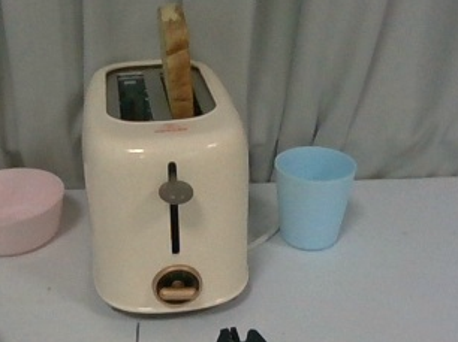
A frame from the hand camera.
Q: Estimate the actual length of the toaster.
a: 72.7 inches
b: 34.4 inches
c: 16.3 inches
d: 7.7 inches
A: d
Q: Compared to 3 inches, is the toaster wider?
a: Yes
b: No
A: a
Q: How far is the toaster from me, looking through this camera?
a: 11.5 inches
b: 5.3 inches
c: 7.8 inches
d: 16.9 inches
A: d
